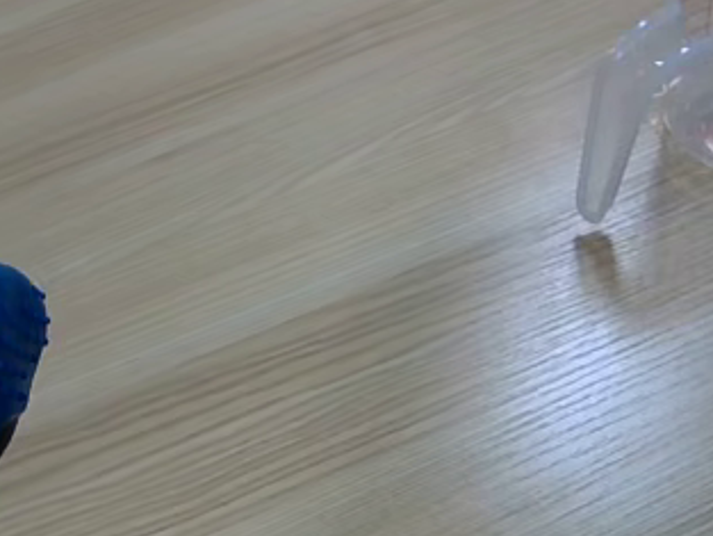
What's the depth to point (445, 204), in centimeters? Looks like 42.0 centimeters.
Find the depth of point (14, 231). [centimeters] About 45.6 centimeters.
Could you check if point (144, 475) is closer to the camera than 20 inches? yes
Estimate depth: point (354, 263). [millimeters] The depth is 406 millimeters.
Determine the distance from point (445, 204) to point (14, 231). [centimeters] About 22.1 centimeters apart.
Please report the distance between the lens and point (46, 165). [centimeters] 48.6 centimeters, roughly.
